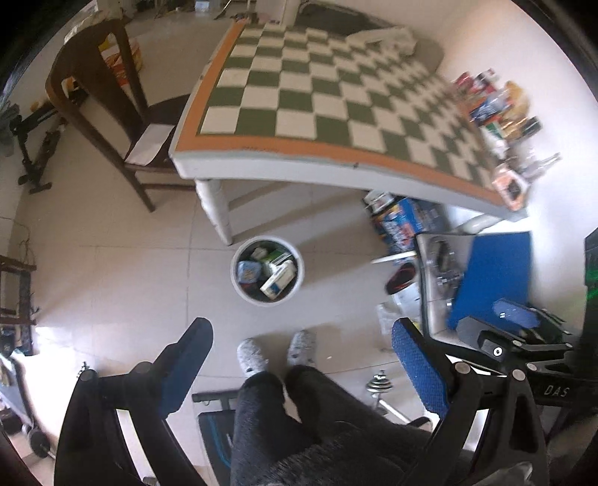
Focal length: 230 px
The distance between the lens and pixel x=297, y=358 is 35.5 in.
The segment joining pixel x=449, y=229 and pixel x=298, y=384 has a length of 40.4 in.
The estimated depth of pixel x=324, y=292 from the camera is 42.5 in.
